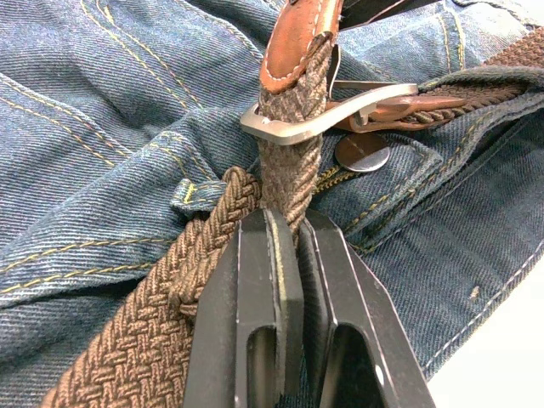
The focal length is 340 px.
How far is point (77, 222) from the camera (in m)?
0.09
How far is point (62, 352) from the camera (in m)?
0.08
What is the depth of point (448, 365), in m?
0.09
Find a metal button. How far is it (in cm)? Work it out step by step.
Pixel: (361, 152)
Edges: (335, 152), (390, 152)
Apparent size = 390 - 335 = 55 px
Actual size ≈ 1.7 cm
Distance = focal length × actual size / apparent size = 340 × 1.7 / 55 = 10.5 cm
